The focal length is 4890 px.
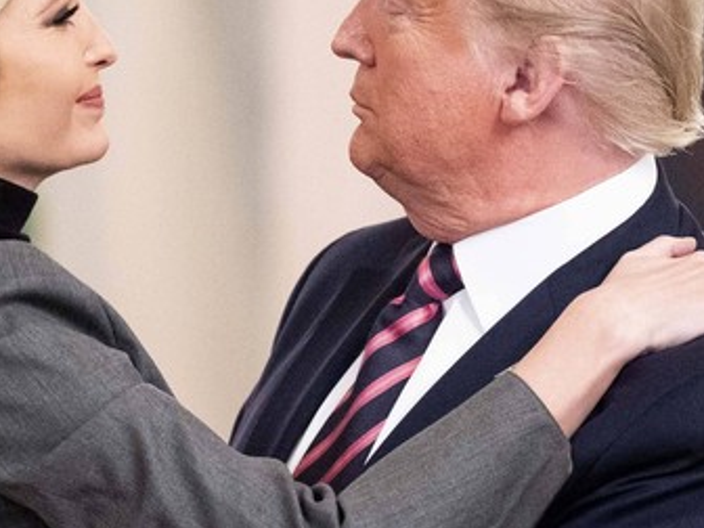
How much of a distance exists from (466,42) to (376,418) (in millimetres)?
406

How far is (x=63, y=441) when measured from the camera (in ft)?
13.8

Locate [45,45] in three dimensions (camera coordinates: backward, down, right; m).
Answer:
(-4.60, -0.21, -0.29)

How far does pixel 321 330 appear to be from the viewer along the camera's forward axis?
5.33 m

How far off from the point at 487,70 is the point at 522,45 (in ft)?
0.19

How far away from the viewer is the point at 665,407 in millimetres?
4402

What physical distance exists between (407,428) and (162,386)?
0.26m

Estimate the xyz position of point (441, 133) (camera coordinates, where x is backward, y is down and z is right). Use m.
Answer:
(-4.93, -0.13, 0.09)

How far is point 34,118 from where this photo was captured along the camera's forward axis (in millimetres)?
4611

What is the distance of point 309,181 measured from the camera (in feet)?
39.2

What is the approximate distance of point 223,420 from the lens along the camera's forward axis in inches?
502

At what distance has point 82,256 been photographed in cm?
1262

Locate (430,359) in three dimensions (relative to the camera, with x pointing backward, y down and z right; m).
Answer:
(-4.82, 0.09, 0.08)

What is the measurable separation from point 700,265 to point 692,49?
1.23 ft

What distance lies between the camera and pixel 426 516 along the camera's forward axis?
4.23 metres

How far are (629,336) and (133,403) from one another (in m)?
0.48

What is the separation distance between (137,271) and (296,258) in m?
0.81

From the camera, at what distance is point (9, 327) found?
4288mm
